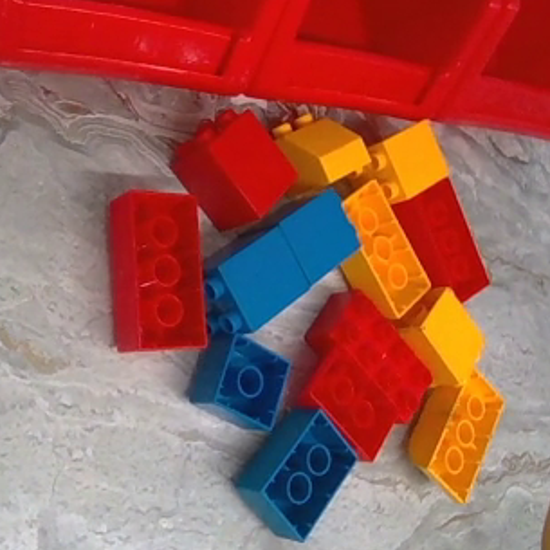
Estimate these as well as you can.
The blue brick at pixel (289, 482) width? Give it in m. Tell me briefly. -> 0.052 m or so.
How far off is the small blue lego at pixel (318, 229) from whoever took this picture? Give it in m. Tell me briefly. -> I'd say 0.317 m.
